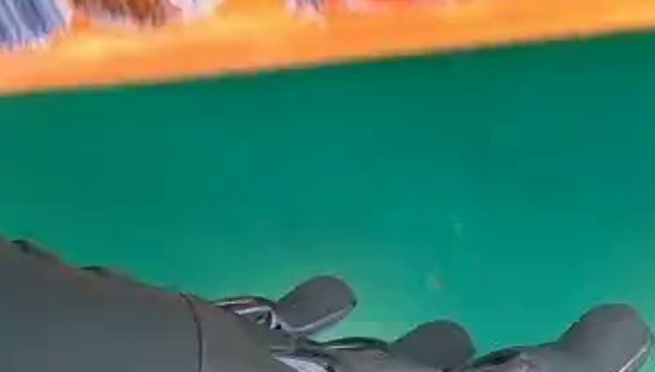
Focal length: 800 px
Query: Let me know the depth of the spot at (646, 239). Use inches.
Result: around 11.5 in
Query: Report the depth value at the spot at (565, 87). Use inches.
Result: around 10.1 in
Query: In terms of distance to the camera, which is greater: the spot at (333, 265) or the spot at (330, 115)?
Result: the spot at (333, 265)
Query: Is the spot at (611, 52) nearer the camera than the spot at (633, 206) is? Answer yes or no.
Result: yes
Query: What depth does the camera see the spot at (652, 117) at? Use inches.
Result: around 10.2 in
